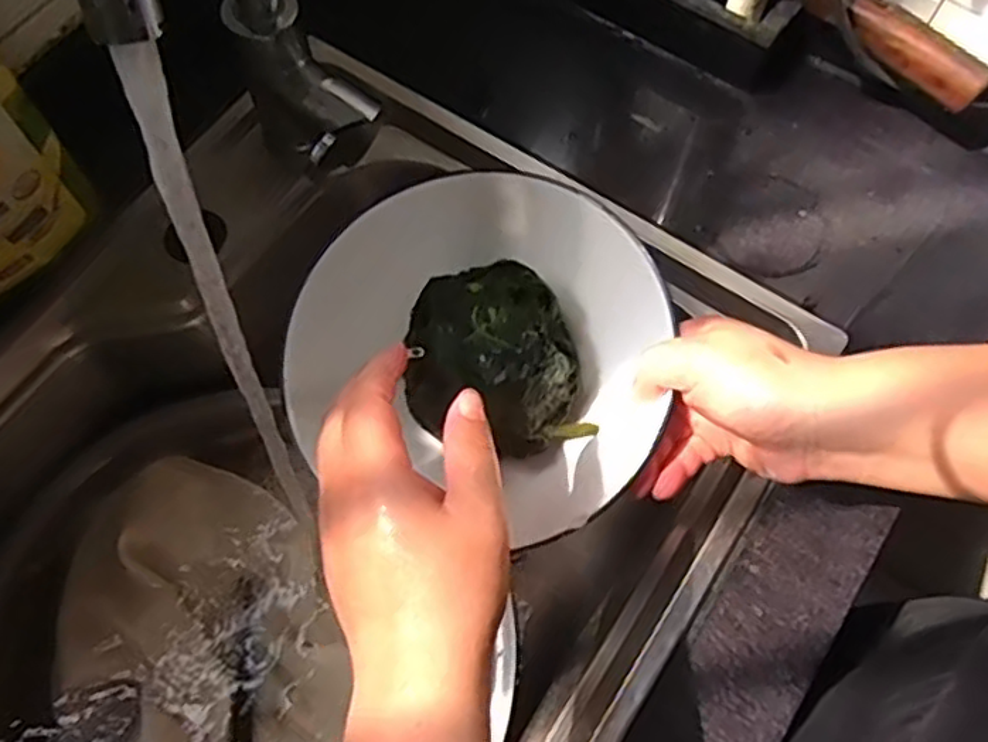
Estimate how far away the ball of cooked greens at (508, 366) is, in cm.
40.8
